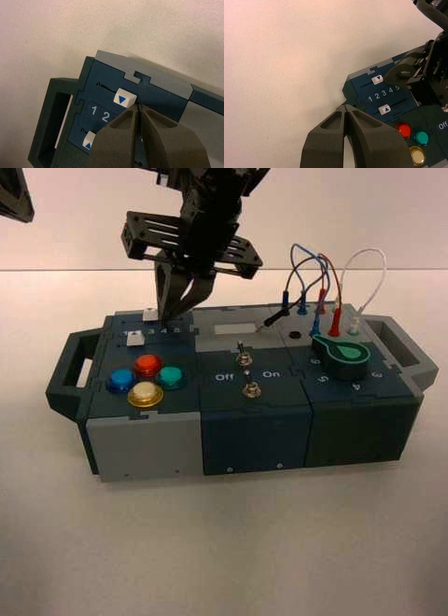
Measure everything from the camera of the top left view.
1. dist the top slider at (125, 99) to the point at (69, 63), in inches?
~6.8 inches
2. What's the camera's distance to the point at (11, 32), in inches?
~13.6 inches
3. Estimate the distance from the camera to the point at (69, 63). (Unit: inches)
~11.3 inches
